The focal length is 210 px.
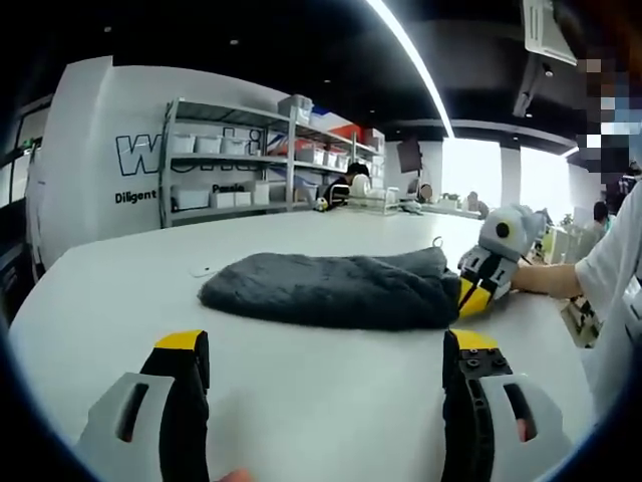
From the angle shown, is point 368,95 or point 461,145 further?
point 461,145

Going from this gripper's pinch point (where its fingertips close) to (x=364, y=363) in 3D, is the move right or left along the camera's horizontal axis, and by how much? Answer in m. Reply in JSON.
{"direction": "right", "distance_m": 0.037}

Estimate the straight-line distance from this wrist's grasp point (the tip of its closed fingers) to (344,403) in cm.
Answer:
6.7

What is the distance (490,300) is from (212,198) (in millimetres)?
2507

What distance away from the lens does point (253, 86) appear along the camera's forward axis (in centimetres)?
244.7

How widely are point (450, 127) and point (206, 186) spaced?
5147mm

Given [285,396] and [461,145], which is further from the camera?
[461,145]

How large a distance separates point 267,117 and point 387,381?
2831 millimetres

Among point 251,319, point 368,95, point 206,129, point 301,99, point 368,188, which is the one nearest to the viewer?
point 251,319

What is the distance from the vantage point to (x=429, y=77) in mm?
2004

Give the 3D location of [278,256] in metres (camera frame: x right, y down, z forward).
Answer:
(-0.079, 0.027, 0.358)

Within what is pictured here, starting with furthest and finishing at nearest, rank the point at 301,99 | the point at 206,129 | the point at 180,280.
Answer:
the point at 301,99 → the point at 206,129 → the point at 180,280

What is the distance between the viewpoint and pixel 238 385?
12.5 cm

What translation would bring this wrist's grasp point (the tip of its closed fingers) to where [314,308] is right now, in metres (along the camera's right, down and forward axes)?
(-0.008, 0.021, 0.093)

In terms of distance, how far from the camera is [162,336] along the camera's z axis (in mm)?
155

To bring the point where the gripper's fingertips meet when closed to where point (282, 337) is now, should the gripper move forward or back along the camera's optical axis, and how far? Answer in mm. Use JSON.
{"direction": "forward", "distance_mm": 68}

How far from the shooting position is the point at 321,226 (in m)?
0.828

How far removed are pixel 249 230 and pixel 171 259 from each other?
0.353 meters

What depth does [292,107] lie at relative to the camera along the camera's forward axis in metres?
2.309

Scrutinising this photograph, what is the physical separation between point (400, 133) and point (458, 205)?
3.213 meters

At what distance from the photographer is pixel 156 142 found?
5.407 ft

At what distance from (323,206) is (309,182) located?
2547 millimetres

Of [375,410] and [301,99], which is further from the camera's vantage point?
[301,99]

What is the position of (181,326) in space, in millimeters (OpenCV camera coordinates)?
(-157, 94, 180)

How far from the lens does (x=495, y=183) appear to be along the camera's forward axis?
4434mm

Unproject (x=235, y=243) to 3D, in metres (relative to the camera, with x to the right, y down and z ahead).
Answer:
(-0.238, 0.007, 0.533)

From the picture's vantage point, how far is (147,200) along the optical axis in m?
1.730
